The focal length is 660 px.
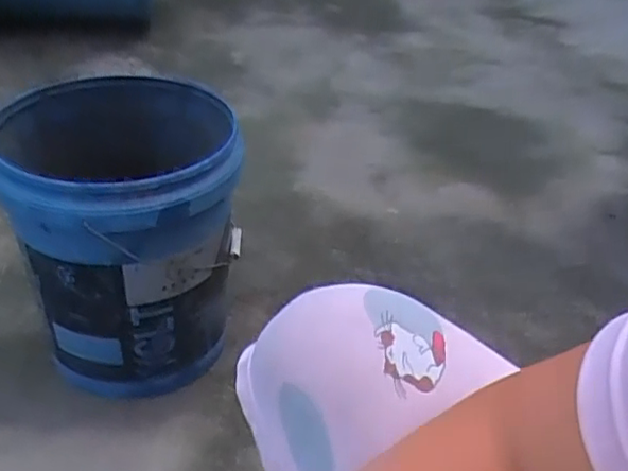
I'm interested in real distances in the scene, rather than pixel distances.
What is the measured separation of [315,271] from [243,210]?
0.19 metres

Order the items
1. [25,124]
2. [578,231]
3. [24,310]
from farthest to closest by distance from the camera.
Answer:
[578,231]
[24,310]
[25,124]

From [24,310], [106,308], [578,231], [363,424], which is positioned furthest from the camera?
[578,231]

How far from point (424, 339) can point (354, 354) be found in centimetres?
4.5

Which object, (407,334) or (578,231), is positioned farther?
(578,231)

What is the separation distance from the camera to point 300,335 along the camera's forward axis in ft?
1.31

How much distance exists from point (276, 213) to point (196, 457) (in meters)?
0.59

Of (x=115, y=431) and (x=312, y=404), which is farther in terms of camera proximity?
(x=115, y=431)

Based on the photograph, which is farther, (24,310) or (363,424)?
(24,310)

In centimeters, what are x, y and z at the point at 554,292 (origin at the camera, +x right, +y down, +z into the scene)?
(46.1, 10.9, 125.8)

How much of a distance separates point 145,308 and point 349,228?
0.63m

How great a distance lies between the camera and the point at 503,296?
125.4 centimetres

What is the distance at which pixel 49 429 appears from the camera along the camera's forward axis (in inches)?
34.91

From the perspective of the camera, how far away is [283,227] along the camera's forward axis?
133.3 cm

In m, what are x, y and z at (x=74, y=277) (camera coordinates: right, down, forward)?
(-0.294, 0.052, 0.806)

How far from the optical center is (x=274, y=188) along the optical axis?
1.39 m

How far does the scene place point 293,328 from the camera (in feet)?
1.34

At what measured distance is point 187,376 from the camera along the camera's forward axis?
989mm

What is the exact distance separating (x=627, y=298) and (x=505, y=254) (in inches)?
10.28

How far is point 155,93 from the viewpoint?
89.3 centimetres

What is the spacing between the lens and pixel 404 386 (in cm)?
37.0

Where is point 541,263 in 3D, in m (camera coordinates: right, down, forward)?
(0.458, 0.057, 1.319)

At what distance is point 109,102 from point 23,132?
0.13m
